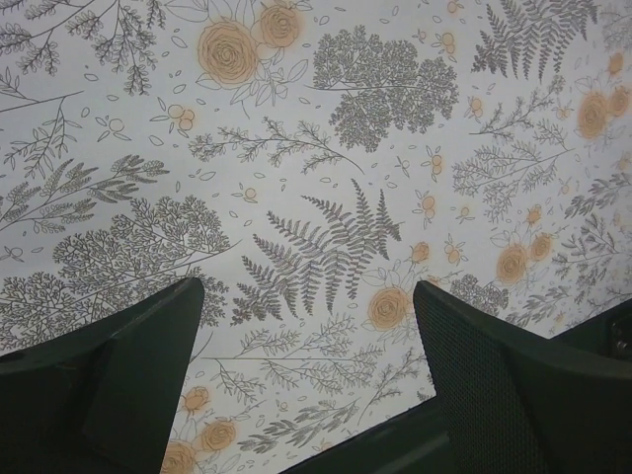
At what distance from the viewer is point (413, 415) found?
38.1 cm

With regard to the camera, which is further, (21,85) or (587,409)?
(21,85)

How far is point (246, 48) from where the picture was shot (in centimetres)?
25.5

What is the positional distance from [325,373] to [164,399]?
0.234 meters

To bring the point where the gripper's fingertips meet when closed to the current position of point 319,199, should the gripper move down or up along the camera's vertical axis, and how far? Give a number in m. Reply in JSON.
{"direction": "up", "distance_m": 0.049}

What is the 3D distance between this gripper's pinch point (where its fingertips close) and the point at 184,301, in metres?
0.045

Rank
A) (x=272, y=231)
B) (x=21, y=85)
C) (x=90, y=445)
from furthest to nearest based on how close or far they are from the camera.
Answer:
(x=272, y=231), (x=21, y=85), (x=90, y=445)

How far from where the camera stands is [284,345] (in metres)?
0.312

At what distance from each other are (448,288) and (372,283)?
0.085 meters

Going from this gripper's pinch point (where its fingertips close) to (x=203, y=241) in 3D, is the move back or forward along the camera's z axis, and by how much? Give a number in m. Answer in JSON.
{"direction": "forward", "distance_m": 0.122}

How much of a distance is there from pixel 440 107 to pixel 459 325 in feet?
0.867

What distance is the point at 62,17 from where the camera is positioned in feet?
0.710

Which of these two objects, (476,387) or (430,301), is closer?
(476,387)

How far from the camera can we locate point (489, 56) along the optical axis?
327mm

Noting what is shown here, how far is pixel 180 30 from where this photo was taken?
0.785 ft

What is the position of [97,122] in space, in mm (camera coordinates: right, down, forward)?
(-128, -71, 233)

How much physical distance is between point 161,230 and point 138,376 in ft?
0.579

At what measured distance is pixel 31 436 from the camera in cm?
6.1

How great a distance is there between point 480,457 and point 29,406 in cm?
9.4

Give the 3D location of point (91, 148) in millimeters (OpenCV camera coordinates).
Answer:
(-133, -56, 235)

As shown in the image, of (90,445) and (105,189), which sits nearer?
(90,445)

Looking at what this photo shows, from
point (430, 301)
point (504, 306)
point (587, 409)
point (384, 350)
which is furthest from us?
point (504, 306)

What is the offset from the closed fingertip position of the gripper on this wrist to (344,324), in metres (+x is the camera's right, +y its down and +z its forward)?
(0.032, 0.053, 0.179)

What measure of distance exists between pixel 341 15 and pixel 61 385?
28.6 cm

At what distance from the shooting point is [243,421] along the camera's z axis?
313mm

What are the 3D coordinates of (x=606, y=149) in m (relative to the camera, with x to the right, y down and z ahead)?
(0.317, -0.097, 0.406)

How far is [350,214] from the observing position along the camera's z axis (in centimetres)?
30.9
